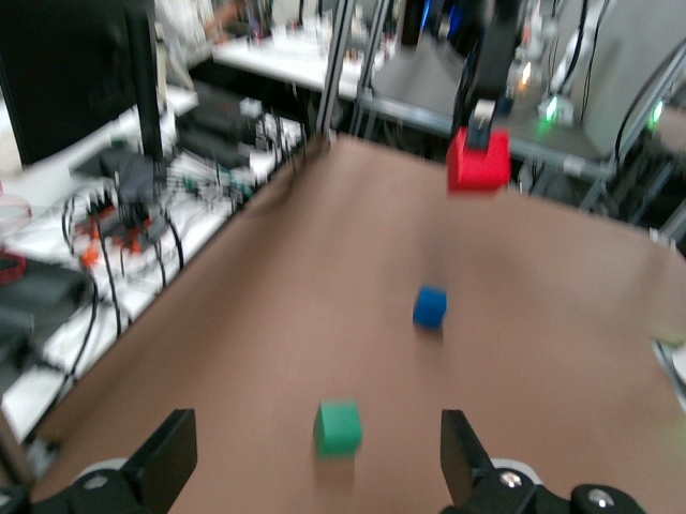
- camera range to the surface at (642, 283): 1102 mm
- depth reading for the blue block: 743 mm
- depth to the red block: 345 mm
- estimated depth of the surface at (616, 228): 1359 mm
